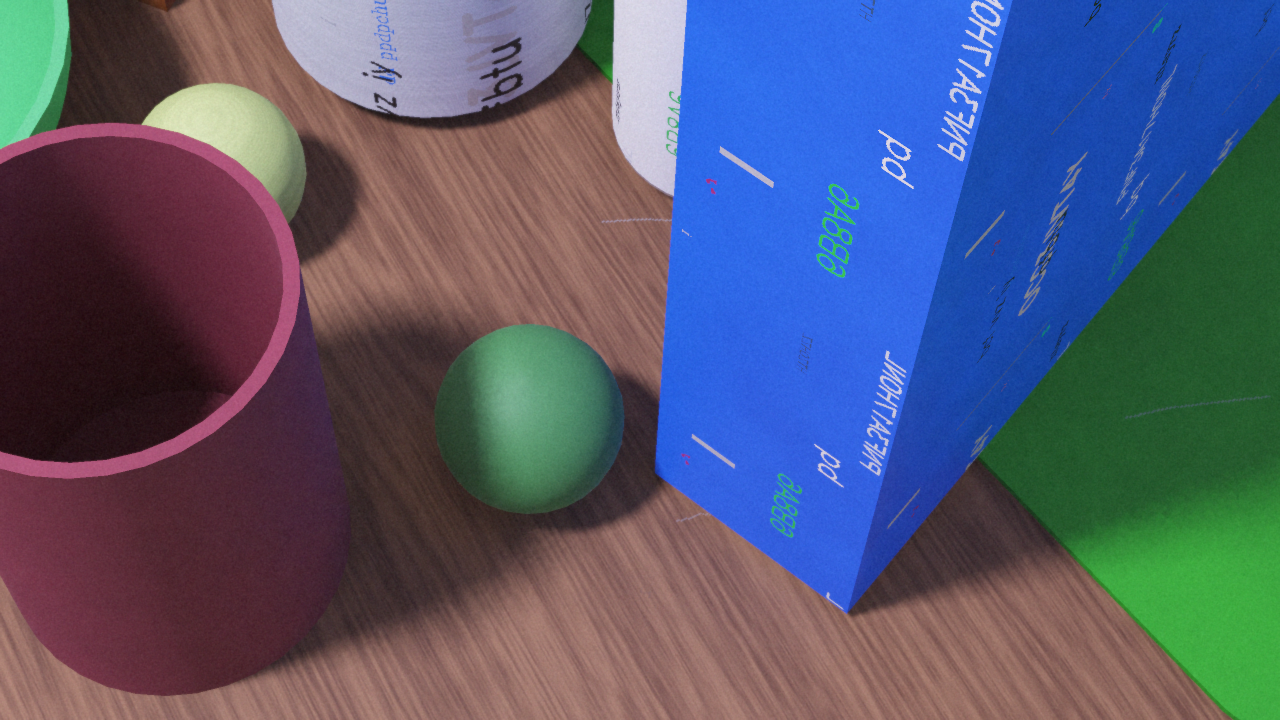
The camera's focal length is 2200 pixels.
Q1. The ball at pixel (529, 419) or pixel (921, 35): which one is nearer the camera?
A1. pixel (921, 35)

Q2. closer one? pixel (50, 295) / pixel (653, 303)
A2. pixel (50, 295)

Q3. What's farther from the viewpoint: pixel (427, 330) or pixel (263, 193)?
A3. pixel (427, 330)

